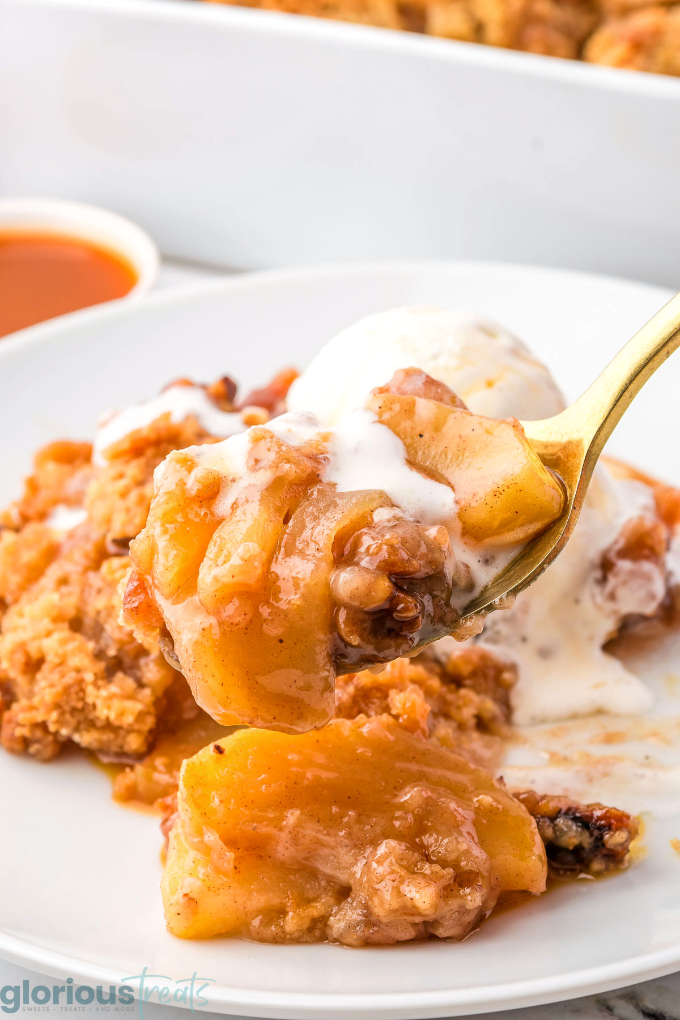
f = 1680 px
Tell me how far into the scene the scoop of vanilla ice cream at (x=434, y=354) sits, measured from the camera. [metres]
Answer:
0.341
